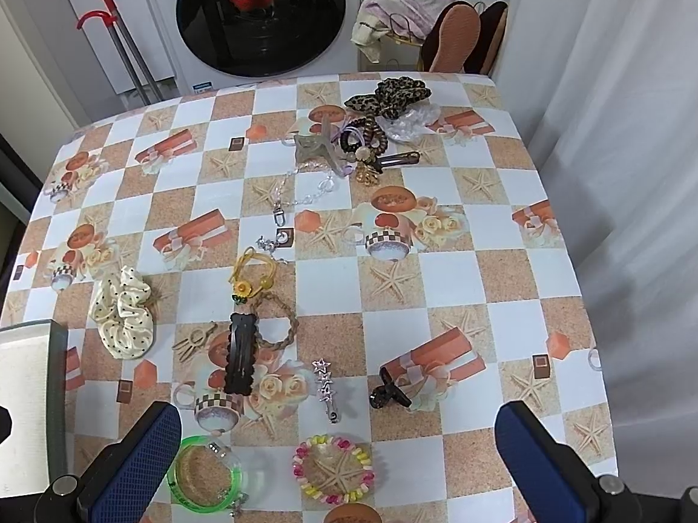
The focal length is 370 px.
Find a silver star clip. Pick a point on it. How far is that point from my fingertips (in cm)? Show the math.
Where the fingertips would meet: at (340, 402), depth ≈ 12.9 cm
Silver star clip: at (327, 380), depth ≈ 34.8 cm
Ahead = object depth - fingertip depth = 34.8 - 12.9 = 21.9 cm
Right of the fingertips ≈ -1.0 cm
Down from the fingertips ≈ 4.0 cm
Total distance = √(ahead² + right² + down²) = √(21.9² + (-1.0)² + 4.0²) = 22.3 cm
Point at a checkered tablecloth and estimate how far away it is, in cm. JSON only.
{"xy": [407, 310], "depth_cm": 37.3}
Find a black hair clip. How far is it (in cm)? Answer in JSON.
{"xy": [242, 354], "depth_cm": 35.5}
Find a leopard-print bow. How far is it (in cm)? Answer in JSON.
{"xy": [387, 95], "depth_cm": 45.6}
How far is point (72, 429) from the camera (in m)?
0.330
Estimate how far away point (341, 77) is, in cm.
51.7
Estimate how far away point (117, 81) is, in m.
0.948
